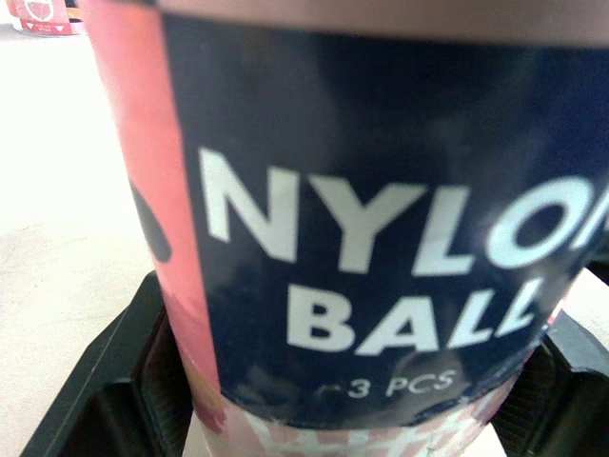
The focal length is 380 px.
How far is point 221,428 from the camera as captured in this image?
6.4cm

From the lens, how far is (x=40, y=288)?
0.444ft

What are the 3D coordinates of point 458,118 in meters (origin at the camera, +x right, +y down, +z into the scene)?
(0.014, -0.010, 0.035)

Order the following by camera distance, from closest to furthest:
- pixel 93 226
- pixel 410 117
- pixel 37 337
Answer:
pixel 410 117 < pixel 37 337 < pixel 93 226

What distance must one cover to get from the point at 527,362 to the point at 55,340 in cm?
13.1

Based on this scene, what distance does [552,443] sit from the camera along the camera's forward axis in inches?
2.44

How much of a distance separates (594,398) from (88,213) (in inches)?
7.42

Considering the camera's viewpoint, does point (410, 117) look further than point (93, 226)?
No

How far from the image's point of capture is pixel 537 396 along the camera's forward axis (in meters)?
0.061

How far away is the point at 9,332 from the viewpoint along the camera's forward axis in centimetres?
12.0

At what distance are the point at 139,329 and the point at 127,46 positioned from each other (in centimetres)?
4.3

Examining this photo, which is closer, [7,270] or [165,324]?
[165,324]

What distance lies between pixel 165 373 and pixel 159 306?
11mm

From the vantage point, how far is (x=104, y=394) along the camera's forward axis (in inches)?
2.15

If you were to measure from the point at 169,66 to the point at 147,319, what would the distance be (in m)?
0.042

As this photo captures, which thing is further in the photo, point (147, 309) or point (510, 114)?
point (147, 309)

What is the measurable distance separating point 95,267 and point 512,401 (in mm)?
144

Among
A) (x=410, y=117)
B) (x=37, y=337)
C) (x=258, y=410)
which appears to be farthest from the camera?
(x=37, y=337)

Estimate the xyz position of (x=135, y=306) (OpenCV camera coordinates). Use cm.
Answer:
(-3.0, 1.4, 6.6)

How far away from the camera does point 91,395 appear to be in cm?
5.4

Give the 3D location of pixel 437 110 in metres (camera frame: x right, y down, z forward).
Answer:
(0.012, -0.011, 0.035)

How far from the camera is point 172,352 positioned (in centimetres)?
6.3

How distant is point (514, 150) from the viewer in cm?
3.7
